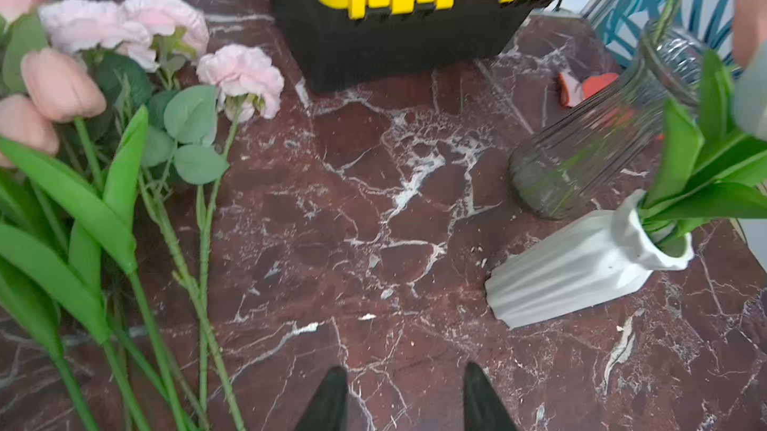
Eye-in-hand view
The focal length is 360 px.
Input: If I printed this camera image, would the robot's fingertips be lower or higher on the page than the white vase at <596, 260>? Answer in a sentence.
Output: In the camera image, the robot's fingertips appear lower than the white vase at <596, 260>.
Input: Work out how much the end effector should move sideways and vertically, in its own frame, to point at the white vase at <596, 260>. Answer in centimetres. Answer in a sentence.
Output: The in-plane displacement from the gripper axis to the white vase at <596, 260> amounts to 13.8 centimetres to the right and 7.7 centimetres down.
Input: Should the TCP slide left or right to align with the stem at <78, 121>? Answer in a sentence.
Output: The stem at <78, 121> lies to the gripper's left.
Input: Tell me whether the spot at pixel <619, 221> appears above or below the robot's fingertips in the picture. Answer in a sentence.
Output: In the picture, the spot at pixel <619, 221> is above the robot's fingertips.
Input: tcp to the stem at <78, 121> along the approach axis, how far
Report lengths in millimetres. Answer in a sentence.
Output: The forward distance from the fingertips along the gripper's pointing direction to the stem at <78, 121> is 172 millimetres.
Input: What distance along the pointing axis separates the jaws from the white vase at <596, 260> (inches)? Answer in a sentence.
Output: The fingertips would draw level with the white vase at <596, 260> after a forward move of 5.4 inches.
